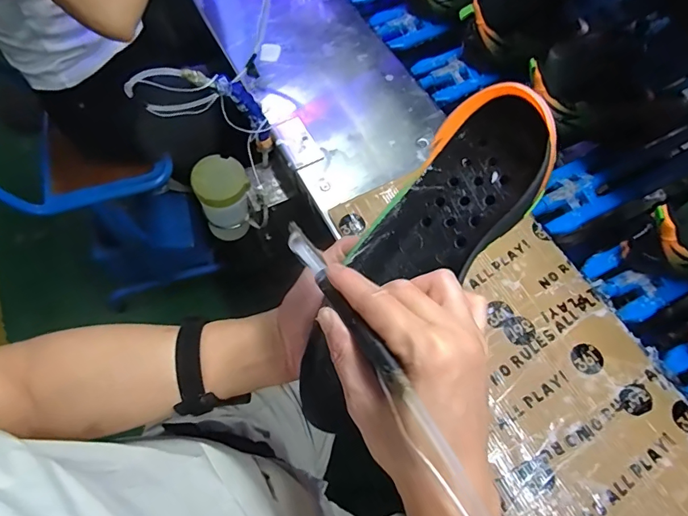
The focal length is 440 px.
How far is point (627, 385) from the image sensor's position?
492mm

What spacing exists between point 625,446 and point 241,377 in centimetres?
40.1

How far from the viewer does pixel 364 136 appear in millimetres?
666

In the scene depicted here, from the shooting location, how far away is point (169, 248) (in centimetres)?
124.9

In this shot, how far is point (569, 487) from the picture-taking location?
448 millimetres

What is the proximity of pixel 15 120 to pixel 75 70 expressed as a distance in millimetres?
1003

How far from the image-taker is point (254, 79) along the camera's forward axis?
71.1 cm

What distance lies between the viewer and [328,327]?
0.27 m

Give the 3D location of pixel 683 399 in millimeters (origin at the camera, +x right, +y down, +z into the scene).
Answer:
(368, 154, 486)

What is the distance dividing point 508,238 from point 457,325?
36.5 cm

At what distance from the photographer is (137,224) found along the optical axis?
120.7 cm

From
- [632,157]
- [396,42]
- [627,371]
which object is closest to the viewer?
[627,371]

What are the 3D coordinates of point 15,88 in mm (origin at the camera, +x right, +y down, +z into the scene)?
(-1042, -537, 1403)

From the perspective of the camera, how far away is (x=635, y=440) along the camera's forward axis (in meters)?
0.47

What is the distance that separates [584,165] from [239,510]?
66.4 centimetres

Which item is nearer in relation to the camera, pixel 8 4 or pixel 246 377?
pixel 246 377

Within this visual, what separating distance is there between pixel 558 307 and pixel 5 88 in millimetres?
1685

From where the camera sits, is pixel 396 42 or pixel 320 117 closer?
pixel 320 117

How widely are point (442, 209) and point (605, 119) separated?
0.48m

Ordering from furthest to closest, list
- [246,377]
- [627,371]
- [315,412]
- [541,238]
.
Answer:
[541,238], [627,371], [246,377], [315,412]

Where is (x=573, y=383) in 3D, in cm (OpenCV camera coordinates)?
(25.3, 13.9, 49.2)

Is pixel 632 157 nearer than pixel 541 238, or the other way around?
pixel 541 238

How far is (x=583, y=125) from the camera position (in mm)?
671
